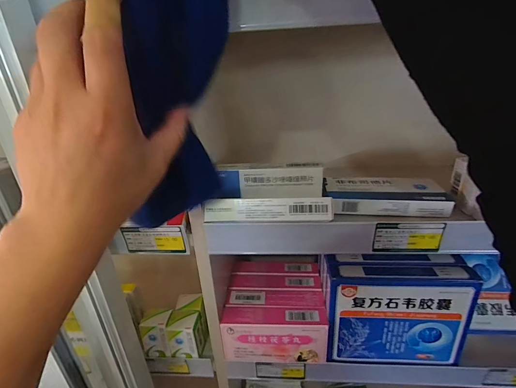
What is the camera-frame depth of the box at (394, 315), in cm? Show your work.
Edge pixels: (325, 295), (479, 296)
Physical size parallel to the image plane ≈ 20.0 cm
Apparent size = √((479 − 325)² + (296 − 295)²) = 154 px
Focal length ≈ 290 px
Depth = focal length × physical size ÷ apparent size = 290 × 20.0 ÷ 154 = 37.7 cm
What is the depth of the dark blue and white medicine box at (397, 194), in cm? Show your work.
Edge pixels: (323, 194), (454, 198)
Physical size parallel to the image plane ≈ 16.2 cm
Apparent size = √((454 − 323)² + (198 − 194)²) = 131 px
Depth = focal length × physical size ÷ apparent size = 290 × 16.2 ÷ 131 = 35.9 cm
